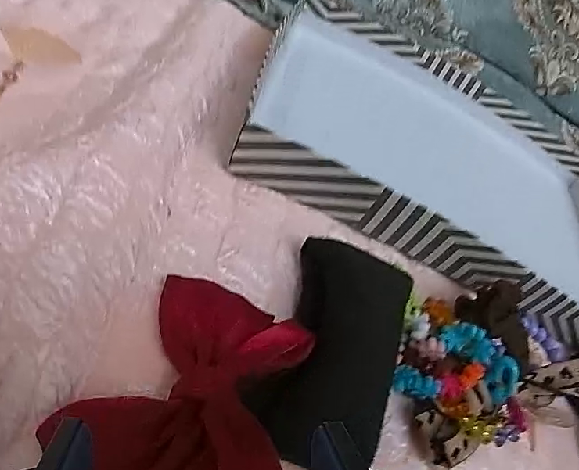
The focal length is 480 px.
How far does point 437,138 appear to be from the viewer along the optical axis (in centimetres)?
37.3

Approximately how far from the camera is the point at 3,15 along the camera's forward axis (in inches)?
11.44

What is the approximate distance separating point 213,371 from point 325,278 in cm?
6.7

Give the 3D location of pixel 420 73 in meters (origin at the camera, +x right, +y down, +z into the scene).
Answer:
(0.122, -0.148, 0.413)

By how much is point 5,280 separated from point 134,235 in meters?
0.057

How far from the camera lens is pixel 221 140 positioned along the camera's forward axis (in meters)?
0.271

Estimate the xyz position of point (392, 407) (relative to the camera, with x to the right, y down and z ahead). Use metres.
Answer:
(0.048, 0.074, 0.203)

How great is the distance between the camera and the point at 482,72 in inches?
19.02

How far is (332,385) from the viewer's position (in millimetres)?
171

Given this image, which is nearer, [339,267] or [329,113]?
[339,267]

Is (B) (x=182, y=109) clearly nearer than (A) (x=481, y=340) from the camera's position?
No

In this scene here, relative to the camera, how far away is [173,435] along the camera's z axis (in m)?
0.141

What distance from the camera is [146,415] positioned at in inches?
5.69

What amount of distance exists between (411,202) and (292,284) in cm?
7.4

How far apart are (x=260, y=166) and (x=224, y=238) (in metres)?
0.046

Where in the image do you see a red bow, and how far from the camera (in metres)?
[199, 432], 0.144 metres

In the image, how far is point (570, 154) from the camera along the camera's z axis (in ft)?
1.417

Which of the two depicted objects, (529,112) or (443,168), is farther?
(529,112)
